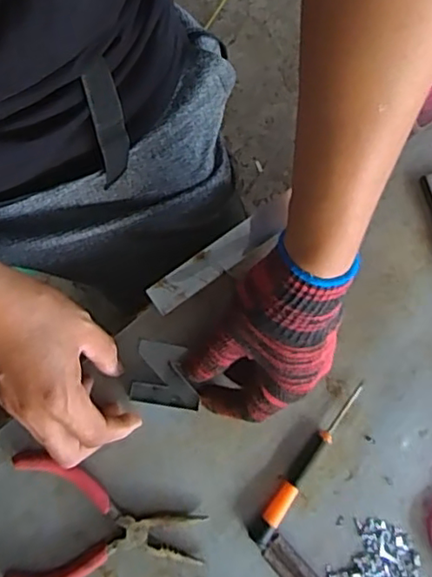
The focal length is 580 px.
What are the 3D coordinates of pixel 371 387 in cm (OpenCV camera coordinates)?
(12.4, 7.5, 51.8)

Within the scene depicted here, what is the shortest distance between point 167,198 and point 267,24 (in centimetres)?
101.2

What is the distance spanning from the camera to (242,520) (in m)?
0.50

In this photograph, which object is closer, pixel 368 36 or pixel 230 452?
pixel 368 36

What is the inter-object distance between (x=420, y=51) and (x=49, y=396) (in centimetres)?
30.9

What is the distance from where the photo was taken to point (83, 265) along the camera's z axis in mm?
532

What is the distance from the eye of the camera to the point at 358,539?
50.7cm

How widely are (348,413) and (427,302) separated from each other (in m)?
0.12

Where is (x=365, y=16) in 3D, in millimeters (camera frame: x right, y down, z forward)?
(73, -133, 273)

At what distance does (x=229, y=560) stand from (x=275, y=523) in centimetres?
4.6

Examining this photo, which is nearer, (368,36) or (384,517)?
(368,36)

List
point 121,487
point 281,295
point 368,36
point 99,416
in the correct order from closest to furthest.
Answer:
point 368,36
point 281,295
point 99,416
point 121,487

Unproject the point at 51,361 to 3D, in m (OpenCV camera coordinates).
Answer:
(-0.112, 0.047, 0.403)

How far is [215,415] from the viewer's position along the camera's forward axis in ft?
1.64

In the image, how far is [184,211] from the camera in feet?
1.68

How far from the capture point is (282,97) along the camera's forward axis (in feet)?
4.32

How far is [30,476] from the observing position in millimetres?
476

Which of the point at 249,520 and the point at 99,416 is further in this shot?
the point at 249,520

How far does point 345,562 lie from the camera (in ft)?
1.65

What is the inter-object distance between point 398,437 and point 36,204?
1.129ft

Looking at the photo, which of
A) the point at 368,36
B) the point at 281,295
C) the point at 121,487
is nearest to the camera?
the point at 368,36

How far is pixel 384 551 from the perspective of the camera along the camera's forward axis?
0.51m

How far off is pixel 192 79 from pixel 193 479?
0.32 metres
